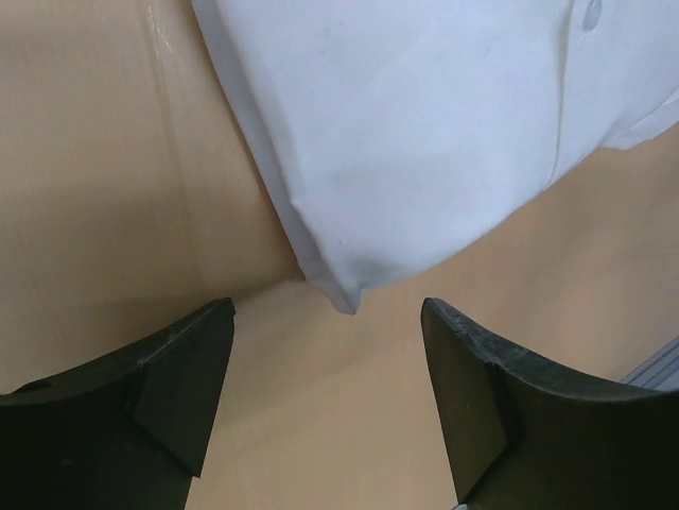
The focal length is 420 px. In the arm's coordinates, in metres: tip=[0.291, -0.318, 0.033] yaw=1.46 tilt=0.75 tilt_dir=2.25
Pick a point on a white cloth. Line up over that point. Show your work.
White cloth: at (404, 122)
Spot straight below the gripper: (298, 285)
Gap right in the image ≈ 0.032 m
Gap up in the image ≈ 0.062 m
Image right, in the arm's axes = (cos(yaw), sin(yaw)) = (cos(1.46), sin(1.46)) = (0.111, 0.994)
Image up, in the arm's axes = (-sin(yaw), cos(yaw)) = (-0.994, 0.111)
Move = gap right × image right + gap up × image up = 0.032 × (0.111, 0.994) + 0.062 × (-0.994, 0.111) = (-0.058, 0.039) m
Target = tip + move = (0.291, -0.318) + (-0.058, 0.039) = (0.233, -0.279) m
Length of the move = √((-0.058)² + 0.039²) = 0.070 m
Lined up before the move (within 0.02 m)? 0.070 ≥ 0.02, so no
